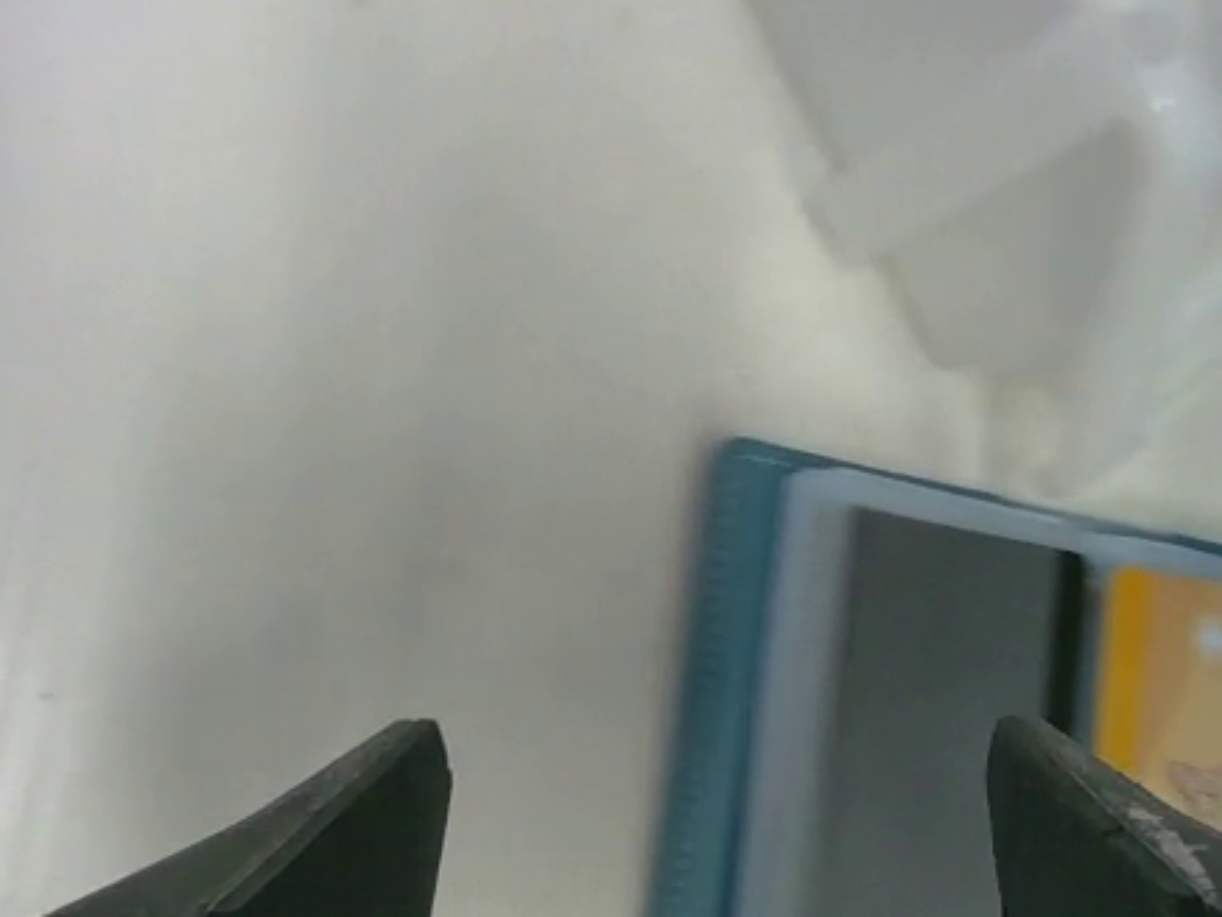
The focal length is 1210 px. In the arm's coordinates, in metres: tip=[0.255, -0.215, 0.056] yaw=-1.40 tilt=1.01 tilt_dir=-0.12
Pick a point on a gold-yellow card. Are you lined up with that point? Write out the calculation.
Gold-yellow card: at (1212, 647)
Going straight down, the gripper lands at: (588, 731)
Offset right in the picture ≈ 0.122 m
Offset up in the picture ≈ 0.014 m
Picture right, in the arm's axes = (cos(yaw), sin(yaw)) = (cos(-1.40), sin(-1.40)) = (0.170, -0.985)
Picture up, in the arm's axes = (-sin(yaw), cos(yaw)) = (0.985, 0.170)
Move = offset right × picture right + offset up × picture up = 0.122 × (0.170, -0.985) + 0.014 × (0.985, 0.170) = (0.035, -0.118) m
Target = tip + move = (0.255, -0.215) + (0.035, -0.118) = (0.290, -0.333) m
Distance to move = √(0.035² + (-0.118)²) = 0.123 m
Lined up (within 0.02 m)? 0.123 ≥ 0.02, so no
